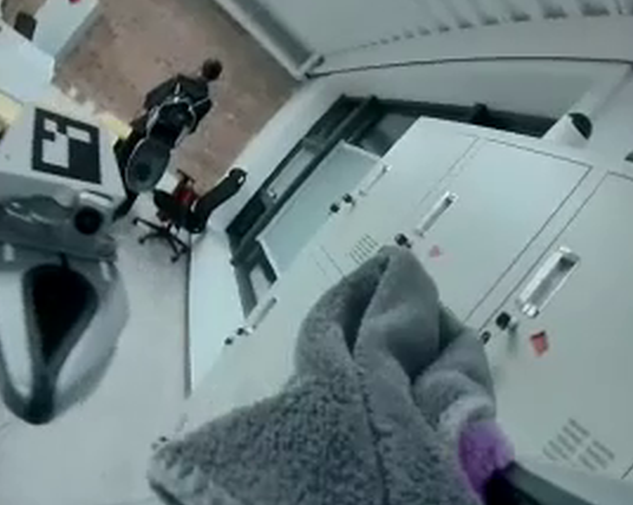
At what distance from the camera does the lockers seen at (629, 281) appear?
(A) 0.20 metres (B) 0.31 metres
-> B
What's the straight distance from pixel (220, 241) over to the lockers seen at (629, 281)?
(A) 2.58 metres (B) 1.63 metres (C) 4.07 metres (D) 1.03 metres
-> C
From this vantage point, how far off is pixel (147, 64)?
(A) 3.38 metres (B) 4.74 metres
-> B
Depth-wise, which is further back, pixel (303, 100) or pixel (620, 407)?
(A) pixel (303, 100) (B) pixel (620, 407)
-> A
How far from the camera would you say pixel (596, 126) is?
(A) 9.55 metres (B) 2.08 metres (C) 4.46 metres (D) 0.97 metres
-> D
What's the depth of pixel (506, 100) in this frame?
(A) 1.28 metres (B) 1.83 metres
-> B
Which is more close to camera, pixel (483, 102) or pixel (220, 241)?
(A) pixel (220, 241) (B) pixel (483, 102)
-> B
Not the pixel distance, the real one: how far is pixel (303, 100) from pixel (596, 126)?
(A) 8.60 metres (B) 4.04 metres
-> B
